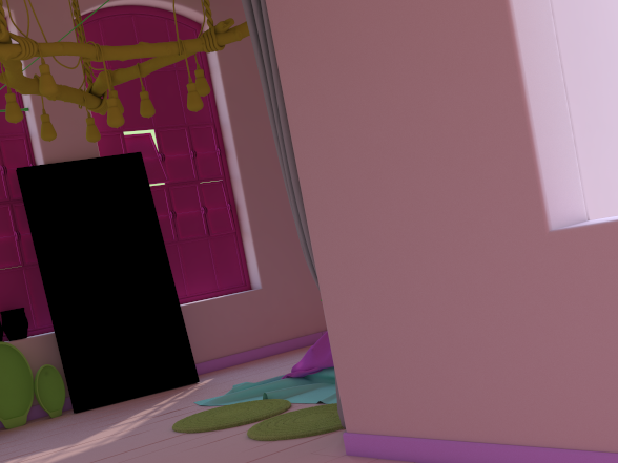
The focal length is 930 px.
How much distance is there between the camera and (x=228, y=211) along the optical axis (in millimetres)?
9798

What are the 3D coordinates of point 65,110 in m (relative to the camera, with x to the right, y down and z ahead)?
(-2.23, -1.10, 8.66)

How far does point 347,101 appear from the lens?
4.14 meters

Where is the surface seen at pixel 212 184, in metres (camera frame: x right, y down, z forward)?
(-1.00, -0.49, 9.77)

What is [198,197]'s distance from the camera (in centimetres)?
962

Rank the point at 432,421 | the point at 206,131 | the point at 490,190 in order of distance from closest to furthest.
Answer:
1. the point at 490,190
2. the point at 432,421
3. the point at 206,131

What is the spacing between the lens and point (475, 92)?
3551 mm

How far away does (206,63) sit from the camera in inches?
389

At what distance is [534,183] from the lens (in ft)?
11.1

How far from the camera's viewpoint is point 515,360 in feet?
11.7

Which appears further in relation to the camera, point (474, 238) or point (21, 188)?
point (21, 188)

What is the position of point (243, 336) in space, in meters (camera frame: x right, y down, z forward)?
(-0.67, 1.07, 9.46)

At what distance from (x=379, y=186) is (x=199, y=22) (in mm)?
6306

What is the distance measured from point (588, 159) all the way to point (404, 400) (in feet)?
4.29

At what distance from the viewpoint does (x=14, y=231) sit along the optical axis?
8.42m

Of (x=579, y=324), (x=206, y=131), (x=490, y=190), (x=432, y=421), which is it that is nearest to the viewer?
(x=579, y=324)

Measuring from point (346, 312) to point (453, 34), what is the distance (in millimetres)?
1400

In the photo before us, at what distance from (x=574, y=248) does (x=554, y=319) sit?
11.3 inches

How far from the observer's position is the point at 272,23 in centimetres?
449

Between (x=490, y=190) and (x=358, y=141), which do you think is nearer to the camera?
(x=490, y=190)

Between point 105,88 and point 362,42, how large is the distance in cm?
316

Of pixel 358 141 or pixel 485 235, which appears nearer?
pixel 485 235

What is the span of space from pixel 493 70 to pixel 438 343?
115cm
